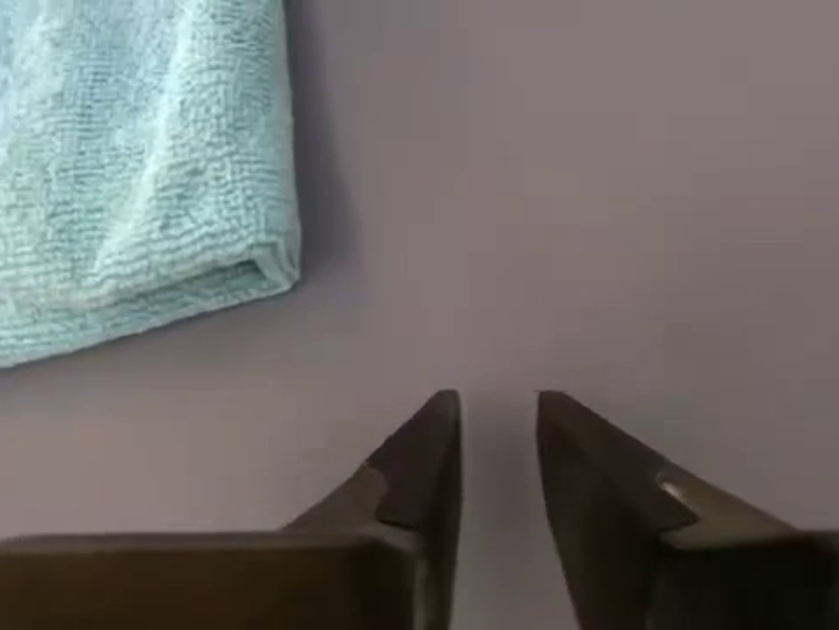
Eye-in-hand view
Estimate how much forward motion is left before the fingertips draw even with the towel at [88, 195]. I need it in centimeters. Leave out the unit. 3.4
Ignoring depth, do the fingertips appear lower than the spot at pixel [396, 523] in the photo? no
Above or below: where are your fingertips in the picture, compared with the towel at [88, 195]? below
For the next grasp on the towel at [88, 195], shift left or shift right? left
